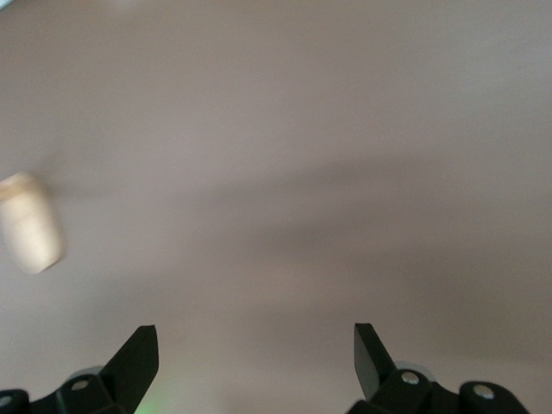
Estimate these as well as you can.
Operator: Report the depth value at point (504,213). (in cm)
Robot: 37.2
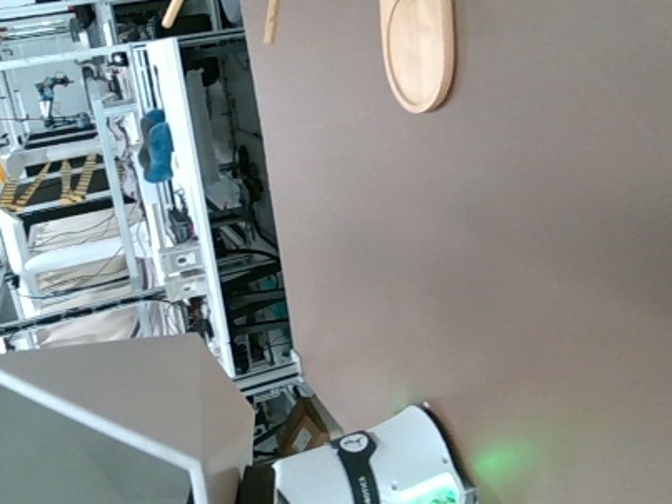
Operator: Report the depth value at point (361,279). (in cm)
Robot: 107.1
